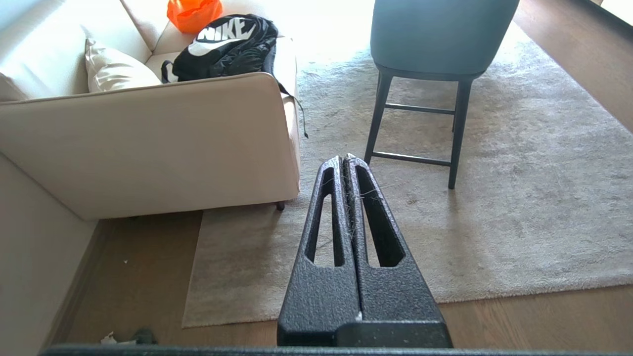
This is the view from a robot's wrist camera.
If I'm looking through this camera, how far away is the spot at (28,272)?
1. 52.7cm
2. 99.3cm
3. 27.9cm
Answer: 2. 99.3cm
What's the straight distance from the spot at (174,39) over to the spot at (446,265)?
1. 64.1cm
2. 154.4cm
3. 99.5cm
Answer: 2. 154.4cm
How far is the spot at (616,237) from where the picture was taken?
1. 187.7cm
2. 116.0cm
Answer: 2. 116.0cm
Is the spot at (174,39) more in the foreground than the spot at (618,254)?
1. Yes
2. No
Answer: 2. No
